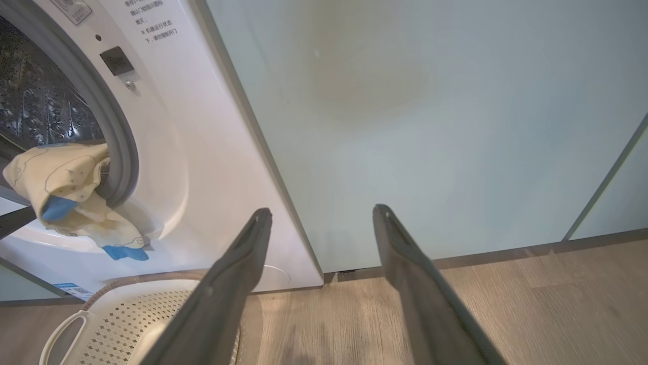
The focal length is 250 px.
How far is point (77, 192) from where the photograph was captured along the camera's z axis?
292 mm

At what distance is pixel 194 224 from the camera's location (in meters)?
0.356

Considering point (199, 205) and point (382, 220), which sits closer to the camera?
point (382, 220)

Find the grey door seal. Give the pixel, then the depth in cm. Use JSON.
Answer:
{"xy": [121, 136], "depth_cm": 27.6}

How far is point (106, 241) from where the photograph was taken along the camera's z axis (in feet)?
1.146

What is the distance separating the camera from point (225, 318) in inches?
2.52

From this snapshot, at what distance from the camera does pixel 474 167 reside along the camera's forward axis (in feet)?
0.957

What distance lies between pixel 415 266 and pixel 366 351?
0.438 meters

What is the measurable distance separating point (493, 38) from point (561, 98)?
10.8 centimetres

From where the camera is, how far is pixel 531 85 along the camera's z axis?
225 millimetres

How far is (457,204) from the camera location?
33.7cm

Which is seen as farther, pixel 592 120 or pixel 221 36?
pixel 592 120

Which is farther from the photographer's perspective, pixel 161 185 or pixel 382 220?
pixel 161 185

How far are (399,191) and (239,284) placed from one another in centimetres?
27.2

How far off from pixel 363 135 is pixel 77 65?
0.285 meters

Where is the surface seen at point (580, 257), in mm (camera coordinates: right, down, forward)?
(503, 147, 456)

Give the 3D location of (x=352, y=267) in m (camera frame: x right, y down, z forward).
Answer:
(0.053, 0.152, 0.442)

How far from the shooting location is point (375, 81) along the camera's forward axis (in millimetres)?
222
